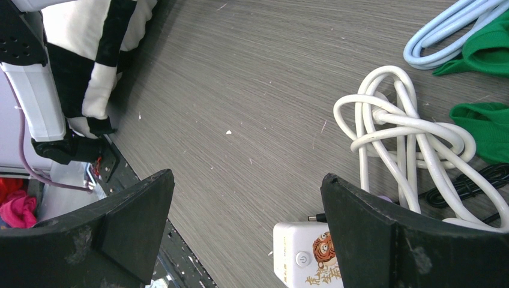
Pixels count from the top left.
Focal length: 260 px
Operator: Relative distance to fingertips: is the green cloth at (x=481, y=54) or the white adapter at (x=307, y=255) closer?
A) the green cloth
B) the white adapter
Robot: B
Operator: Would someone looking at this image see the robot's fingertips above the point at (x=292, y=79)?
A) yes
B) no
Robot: B
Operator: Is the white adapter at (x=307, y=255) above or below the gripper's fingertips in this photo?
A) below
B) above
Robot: A
